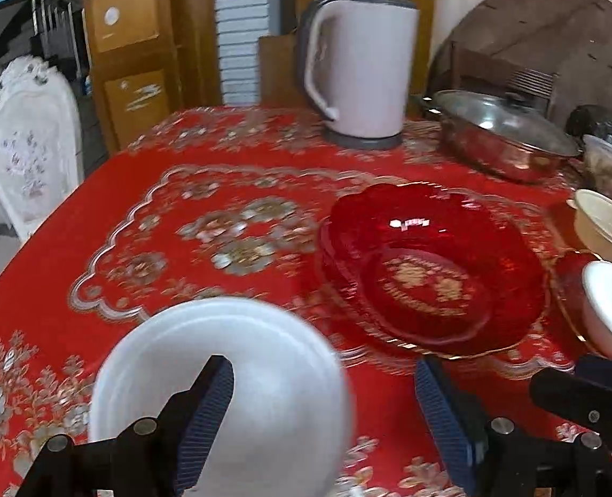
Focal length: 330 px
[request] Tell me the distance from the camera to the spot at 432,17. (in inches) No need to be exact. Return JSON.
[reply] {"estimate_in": 31}
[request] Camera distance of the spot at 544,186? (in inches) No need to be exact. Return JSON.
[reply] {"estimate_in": 17}
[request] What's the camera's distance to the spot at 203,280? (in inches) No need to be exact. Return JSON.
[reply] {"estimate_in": 12}
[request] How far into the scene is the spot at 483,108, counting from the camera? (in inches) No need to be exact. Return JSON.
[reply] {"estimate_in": 20}
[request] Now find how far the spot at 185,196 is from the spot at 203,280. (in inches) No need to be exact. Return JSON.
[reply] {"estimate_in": 6}
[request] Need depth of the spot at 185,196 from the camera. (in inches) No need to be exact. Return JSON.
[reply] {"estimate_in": 16}
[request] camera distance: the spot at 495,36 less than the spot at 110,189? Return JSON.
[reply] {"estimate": false}
